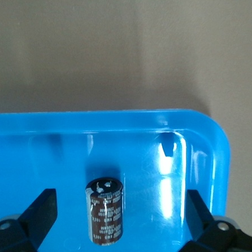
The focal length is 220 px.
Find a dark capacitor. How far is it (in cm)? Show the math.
Pixel: (105, 211)
Opposite edges: (87, 211), (122, 211)
Apparent size = 122 − 87 = 35 px
Actual size ≈ 2.8 cm
Depth = focal length × actual size / apparent size = 220 × 2.8 / 35 = 17.6 cm
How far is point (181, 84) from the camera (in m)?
0.17
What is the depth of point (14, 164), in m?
0.19
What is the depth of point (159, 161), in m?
0.19
